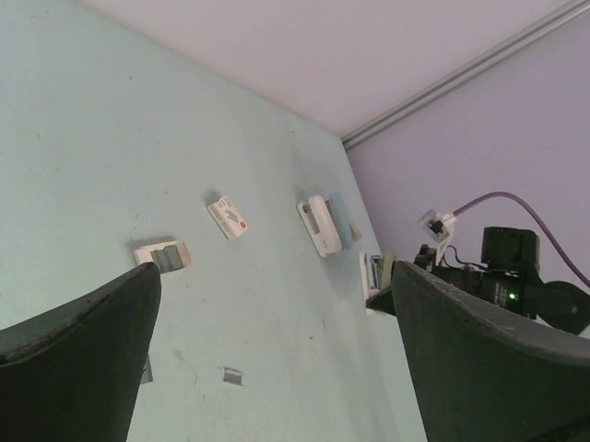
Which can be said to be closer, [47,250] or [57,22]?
[47,250]

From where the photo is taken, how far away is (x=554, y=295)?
496mm

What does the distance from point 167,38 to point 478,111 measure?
2.159ft

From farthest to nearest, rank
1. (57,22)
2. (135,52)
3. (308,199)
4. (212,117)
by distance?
(308,199)
(212,117)
(135,52)
(57,22)

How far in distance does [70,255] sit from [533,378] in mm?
372

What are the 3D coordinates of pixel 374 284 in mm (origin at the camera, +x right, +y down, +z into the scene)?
(123, 98, 621)

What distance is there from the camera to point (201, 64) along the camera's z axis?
634mm

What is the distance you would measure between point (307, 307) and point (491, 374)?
53.6 centimetres

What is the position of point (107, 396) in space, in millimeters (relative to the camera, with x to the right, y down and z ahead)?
(-49, 46, 101)

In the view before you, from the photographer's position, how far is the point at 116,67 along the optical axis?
0.486 metres

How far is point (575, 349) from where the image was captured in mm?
68

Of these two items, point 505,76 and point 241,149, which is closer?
point 241,149

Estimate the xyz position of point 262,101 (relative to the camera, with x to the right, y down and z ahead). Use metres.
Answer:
(-0.064, -0.228, 0.755)

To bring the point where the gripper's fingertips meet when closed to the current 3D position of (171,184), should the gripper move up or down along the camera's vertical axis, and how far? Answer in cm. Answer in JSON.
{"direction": "up", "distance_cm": 6.3}

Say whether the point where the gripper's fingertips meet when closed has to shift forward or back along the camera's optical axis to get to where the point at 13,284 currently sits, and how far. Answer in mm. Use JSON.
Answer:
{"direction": "forward", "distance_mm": 154}

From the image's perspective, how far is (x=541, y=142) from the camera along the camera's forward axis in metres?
0.799

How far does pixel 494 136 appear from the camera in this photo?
0.849m

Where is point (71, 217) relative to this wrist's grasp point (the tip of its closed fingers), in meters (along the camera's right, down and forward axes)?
(-0.204, -0.021, 0.214)

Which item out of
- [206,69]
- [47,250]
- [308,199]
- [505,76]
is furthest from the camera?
[505,76]

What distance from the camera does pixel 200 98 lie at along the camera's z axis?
1.973ft

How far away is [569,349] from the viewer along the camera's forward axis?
0.068 meters

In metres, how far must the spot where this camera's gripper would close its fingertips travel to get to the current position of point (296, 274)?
0.472

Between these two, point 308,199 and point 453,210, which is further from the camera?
point 453,210

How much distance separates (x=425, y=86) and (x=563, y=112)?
0.897ft

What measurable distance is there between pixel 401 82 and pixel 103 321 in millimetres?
875

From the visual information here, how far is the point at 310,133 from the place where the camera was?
0.872m

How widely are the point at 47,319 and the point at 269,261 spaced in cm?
49.1
